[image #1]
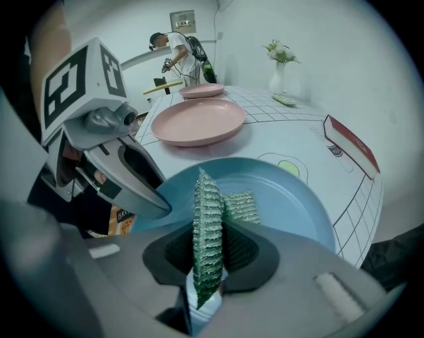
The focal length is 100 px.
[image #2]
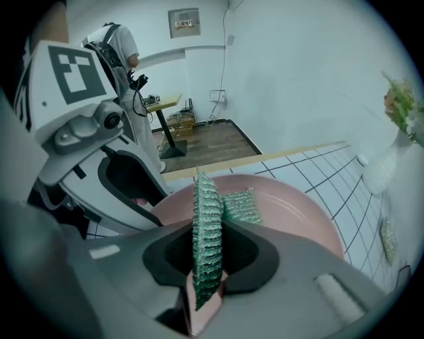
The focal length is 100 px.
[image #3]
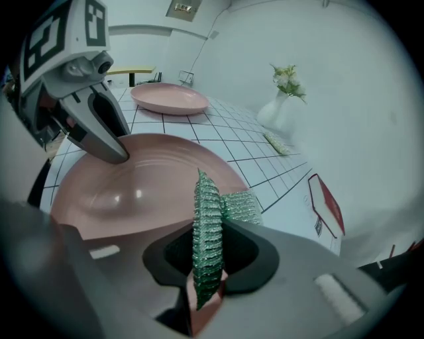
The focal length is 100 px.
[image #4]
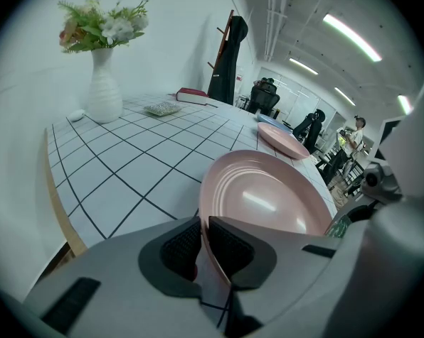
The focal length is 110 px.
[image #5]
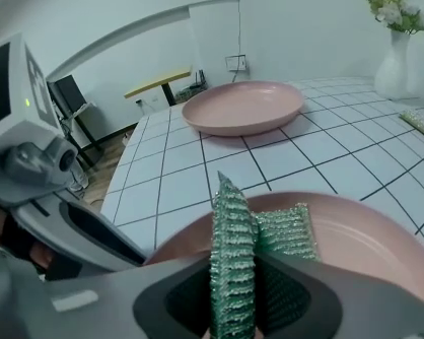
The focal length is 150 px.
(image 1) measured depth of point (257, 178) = 14 centimeters
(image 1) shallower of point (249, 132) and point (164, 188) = point (164, 188)
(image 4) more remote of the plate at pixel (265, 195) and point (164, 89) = point (164, 89)
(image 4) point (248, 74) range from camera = 271 centimeters
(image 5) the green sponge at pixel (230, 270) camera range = 6 centimeters
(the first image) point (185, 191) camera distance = 14 centimeters
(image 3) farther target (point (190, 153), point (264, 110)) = point (264, 110)
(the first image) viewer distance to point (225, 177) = 15 centimeters
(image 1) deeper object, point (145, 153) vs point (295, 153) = point (295, 153)
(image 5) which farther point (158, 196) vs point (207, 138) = point (207, 138)
